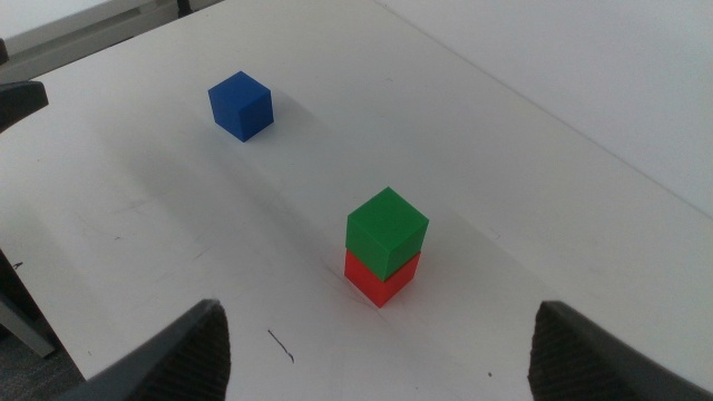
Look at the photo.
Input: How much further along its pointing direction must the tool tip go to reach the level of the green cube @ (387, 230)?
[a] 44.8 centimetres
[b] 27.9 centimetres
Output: [b]
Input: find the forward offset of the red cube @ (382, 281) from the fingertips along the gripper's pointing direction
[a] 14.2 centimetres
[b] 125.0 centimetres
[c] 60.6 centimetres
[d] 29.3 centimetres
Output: [d]
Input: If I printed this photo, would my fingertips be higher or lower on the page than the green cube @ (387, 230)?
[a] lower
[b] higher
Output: [a]
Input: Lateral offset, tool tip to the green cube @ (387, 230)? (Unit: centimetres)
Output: 1.7 centimetres to the right.
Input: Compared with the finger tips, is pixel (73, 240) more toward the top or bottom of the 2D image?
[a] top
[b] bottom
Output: [a]
